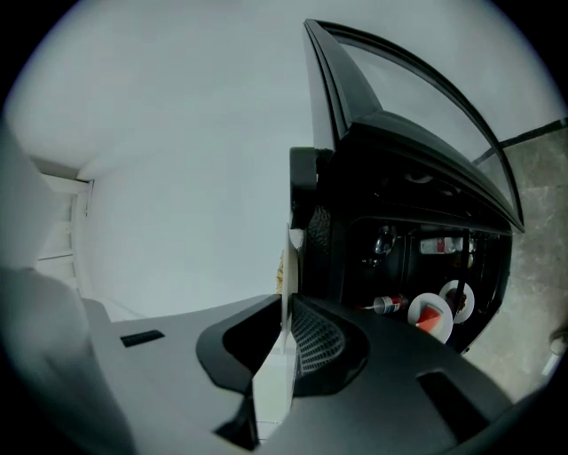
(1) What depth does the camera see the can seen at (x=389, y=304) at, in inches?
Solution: About 13.8 inches
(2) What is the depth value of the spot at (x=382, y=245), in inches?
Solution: About 5.7 inches
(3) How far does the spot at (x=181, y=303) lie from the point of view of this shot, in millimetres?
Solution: About 474 millimetres
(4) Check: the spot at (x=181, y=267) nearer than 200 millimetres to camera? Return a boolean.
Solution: False
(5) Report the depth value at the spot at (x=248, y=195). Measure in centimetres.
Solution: About 45.0 centimetres
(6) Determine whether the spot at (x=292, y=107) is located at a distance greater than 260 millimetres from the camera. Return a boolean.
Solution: True
